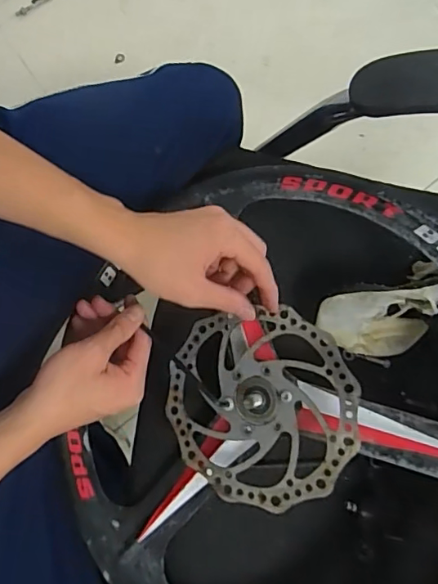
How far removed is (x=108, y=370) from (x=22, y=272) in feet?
0.40

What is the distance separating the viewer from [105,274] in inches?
20.09

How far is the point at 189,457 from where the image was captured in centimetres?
44.0

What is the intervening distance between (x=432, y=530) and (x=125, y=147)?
45.8 cm

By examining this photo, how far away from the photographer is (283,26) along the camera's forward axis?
956 millimetres

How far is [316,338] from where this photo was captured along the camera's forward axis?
0.42 meters

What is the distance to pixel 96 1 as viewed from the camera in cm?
92.7

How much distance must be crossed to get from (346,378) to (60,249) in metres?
0.27

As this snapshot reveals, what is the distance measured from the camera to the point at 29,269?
0.44 metres

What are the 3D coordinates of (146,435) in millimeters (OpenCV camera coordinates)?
(-75, 130, 497)

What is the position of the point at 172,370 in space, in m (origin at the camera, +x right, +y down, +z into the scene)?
(-0.046, 0.062, 0.445)

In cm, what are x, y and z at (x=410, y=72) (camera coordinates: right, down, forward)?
(13.5, -16.1, 35.4)

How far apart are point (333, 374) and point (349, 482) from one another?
16.1 centimetres

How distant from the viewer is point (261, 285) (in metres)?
0.41

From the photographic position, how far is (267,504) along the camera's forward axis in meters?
0.42

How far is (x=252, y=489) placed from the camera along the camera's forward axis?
0.42 m

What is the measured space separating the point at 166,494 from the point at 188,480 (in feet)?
0.09
